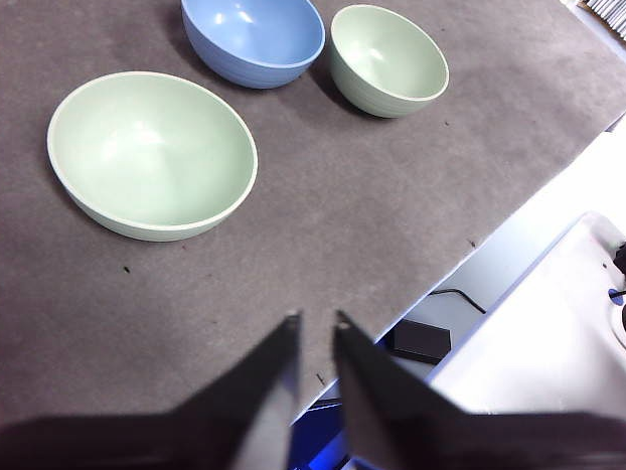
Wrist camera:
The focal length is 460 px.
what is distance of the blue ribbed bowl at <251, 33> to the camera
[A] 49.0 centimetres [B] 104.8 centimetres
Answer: A
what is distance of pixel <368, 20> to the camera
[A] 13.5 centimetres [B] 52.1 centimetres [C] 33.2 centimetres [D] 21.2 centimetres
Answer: B
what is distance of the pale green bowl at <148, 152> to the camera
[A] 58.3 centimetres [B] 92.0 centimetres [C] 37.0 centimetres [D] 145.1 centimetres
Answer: C
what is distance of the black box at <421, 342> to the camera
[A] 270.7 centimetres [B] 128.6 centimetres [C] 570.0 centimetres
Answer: B
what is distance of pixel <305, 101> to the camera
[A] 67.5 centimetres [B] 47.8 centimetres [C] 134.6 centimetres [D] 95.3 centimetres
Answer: B
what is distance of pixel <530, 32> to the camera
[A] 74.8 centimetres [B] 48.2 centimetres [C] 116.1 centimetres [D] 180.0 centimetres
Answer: A
